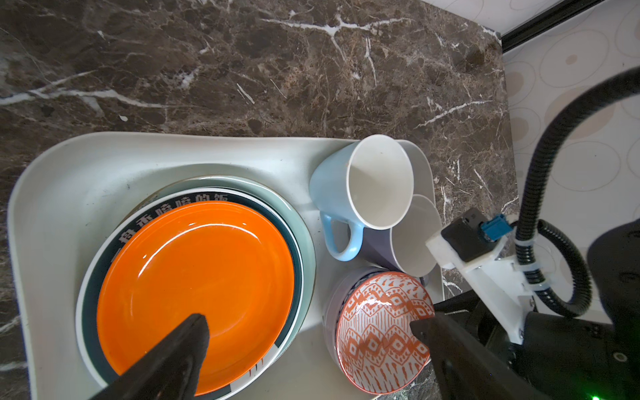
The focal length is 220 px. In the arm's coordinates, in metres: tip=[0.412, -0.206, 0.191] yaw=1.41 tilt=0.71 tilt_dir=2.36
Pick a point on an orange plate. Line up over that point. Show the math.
Orange plate: at (193, 294)
Going straight down, the gripper lands at: (249, 268)
Error right in the image ≈ -0.047 m
Error up in the image ≈ -0.017 m
Image right, in the arm's axes = (cos(yaw), sin(yaw)) = (cos(1.41), sin(1.41)) = (0.160, 0.987)
Image up, in the arm's axes = (-sin(yaw), cos(yaw)) = (-0.987, 0.160)
Move = error right × image right + error up × image up = -0.047 × (0.160, 0.987) + (-0.017) × (-0.987, 0.160) = (0.009, -0.049) m
Target = tip + move = (0.412, -0.206) + (0.009, -0.049) = (0.421, -0.255) m
Length of the move = √(0.009² + (-0.049)²) = 0.050 m
Lined up already (within 0.02 m)? 0.050 ≥ 0.02, so no
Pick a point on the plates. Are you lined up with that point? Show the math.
Plates: at (114, 242)
Going straight down, the gripper lands at: (249, 268)
Error right in the image ≈ -0.103 m
Error up in the image ≈ 0.028 m
Image right, in the arm's axes = (cos(yaw), sin(yaw)) = (cos(1.41), sin(1.41)) = (0.160, 0.987)
Image up, in the arm's axes = (-sin(yaw), cos(yaw)) = (-0.987, 0.160)
Move = error right × image right + error up × image up = -0.103 × (0.160, 0.987) + 0.028 × (-0.987, 0.160) = (-0.044, -0.097) m
Target = tip + move = (0.412, -0.206) + (-0.044, -0.097) = (0.368, -0.303) m
Length of the move = √((-0.044)² + (-0.097)²) = 0.107 m
Lined up (within 0.02 m)? 0.107 ≥ 0.02, so no
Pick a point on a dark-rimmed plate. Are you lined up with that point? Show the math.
Dark-rimmed plate: at (204, 196)
Going straight down, the gripper lands at: (249, 268)
Error right in the image ≈ -0.042 m
Error up in the image ≈ 0.064 m
Image right, in the arm's axes = (cos(yaw), sin(yaw)) = (cos(1.41), sin(1.41)) = (0.160, 0.987)
Image up, in the arm's axes = (-sin(yaw), cos(yaw)) = (-0.987, 0.160)
Move = error right × image right + error up × image up = -0.042 × (0.160, 0.987) + 0.064 × (-0.987, 0.160) = (-0.070, -0.031) m
Target = tip + move = (0.412, -0.206) + (-0.070, -0.031) = (0.342, -0.237) m
Length of the move = √((-0.070)² + (-0.031)²) = 0.077 m
Lined up (within 0.02 m)? 0.077 ≥ 0.02, so no
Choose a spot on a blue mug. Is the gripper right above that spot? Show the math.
Blue mug: at (332, 187)
Going straight down, the gripper lands at: (249, 268)
Error right in the image ≈ 0.068 m
Error up in the image ≈ 0.074 m
Image right, in the arm's axes = (cos(yaw), sin(yaw)) = (cos(1.41), sin(1.41)) = (0.160, 0.987)
Image up, in the arm's axes = (-sin(yaw), cos(yaw)) = (-0.987, 0.160)
Move = error right × image right + error up × image up = 0.068 × (0.160, 0.987) + 0.074 × (-0.987, 0.160) = (-0.062, 0.079) m
Target = tip + move = (0.412, -0.206) + (-0.062, 0.079) = (0.350, -0.127) m
Length of the move = √((-0.062)² + 0.079²) = 0.100 m
Lined up (within 0.02 m)? 0.100 ≥ 0.02, so no
